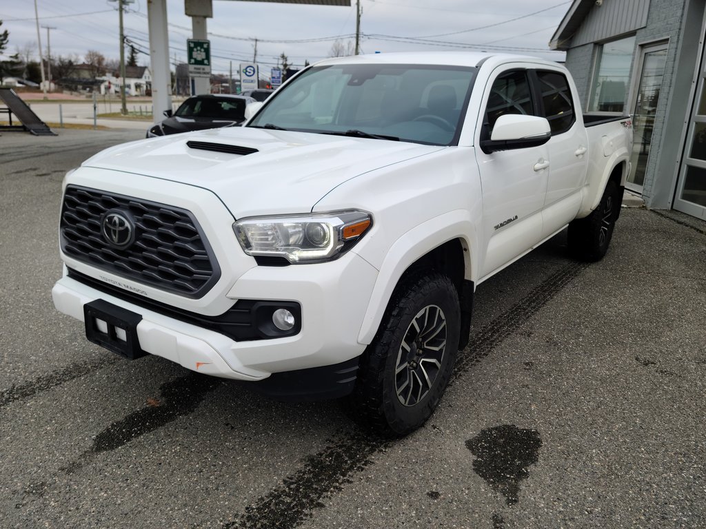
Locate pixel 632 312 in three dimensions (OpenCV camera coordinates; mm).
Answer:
(2239, 384, 4621)

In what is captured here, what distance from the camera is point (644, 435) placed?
2.92 meters

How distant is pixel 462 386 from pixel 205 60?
1556cm

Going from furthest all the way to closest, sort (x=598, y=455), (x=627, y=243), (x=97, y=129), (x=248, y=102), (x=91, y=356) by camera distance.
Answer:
(x=97, y=129)
(x=248, y=102)
(x=627, y=243)
(x=91, y=356)
(x=598, y=455)

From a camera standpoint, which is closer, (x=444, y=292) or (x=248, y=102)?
(x=444, y=292)

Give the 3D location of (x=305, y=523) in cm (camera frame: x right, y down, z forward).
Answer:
(-19, 102, 226)

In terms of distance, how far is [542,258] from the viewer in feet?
20.0

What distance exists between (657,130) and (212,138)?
7.78m

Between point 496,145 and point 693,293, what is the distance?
10.2ft

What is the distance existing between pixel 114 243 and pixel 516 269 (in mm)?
4176

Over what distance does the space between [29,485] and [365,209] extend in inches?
71.9

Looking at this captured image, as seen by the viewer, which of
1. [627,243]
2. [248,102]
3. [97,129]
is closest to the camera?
[627,243]

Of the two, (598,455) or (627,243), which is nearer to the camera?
(598,455)

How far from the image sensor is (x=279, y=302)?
220 centimetres

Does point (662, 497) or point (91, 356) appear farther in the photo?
point (91, 356)

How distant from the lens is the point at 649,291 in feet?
16.9

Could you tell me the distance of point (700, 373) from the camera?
11.9 feet

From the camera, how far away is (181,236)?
229cm

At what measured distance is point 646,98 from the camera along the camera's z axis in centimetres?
959

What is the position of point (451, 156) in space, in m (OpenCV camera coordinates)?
(0.50, -0.55, 2.96)

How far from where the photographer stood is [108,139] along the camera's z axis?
1794 centimetres

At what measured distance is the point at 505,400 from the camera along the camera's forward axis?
323cm

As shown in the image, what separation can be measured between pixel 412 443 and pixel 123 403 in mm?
1550
